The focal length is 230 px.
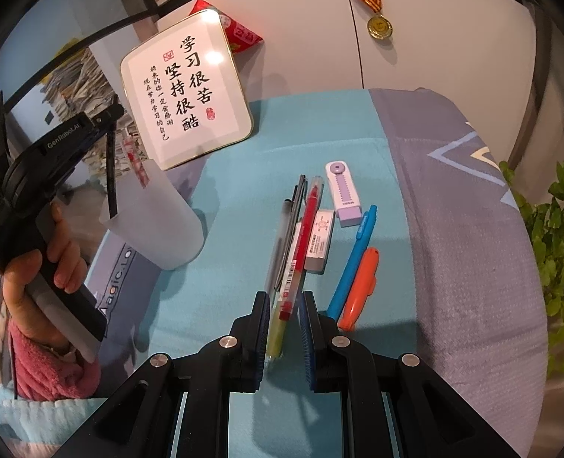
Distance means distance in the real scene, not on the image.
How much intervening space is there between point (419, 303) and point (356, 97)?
13.35 inches

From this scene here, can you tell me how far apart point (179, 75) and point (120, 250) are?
0.900 feet

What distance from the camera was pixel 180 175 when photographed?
0.324 meters

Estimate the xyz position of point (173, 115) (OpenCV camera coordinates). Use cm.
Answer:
(-17.1, -17.9, 30.1)

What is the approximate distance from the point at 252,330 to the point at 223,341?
0.013 m

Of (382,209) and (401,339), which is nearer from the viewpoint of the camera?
(401,339)

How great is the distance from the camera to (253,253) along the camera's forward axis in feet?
0.684

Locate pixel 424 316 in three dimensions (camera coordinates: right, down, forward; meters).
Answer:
(0.105, 0.063, 0.136)

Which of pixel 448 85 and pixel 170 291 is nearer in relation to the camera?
pixel 170 291

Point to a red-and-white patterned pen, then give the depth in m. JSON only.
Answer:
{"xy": [137, 163], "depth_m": 0.178}

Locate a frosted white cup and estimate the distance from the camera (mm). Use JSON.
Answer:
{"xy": [164, 222], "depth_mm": 181}

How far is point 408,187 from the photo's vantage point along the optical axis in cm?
20.5

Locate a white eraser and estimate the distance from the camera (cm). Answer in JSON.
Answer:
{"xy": [319, 241], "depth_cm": 18.6}

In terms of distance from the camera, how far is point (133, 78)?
0.859 ft

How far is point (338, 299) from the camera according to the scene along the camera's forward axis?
0.514ft

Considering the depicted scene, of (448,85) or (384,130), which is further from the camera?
(448,85)

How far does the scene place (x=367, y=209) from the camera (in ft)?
0.667

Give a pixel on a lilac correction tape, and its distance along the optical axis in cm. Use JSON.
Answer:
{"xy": [344, 192], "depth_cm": 20.4}

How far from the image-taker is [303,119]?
0.321m

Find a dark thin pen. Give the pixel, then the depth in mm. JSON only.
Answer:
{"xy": [295, 204], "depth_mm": 218}

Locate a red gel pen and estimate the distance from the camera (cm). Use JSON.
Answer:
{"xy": [300, 245], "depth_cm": 18.4}

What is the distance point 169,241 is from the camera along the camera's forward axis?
194 millimetres

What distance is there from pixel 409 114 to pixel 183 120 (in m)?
0.345
